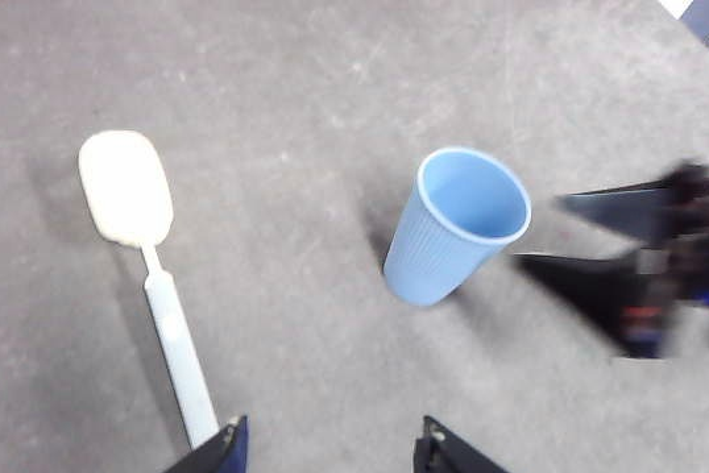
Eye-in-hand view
I need to center on the cup at (465, 210). Shift left or right? Answer in JSON.
Answer: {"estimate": "right"}
Compute the distance along the gripper's forward axis from the finger tips to the cup at (465, 210). Give it in metres. Round it. Answer in JSON.
Answer: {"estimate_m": 0.34}
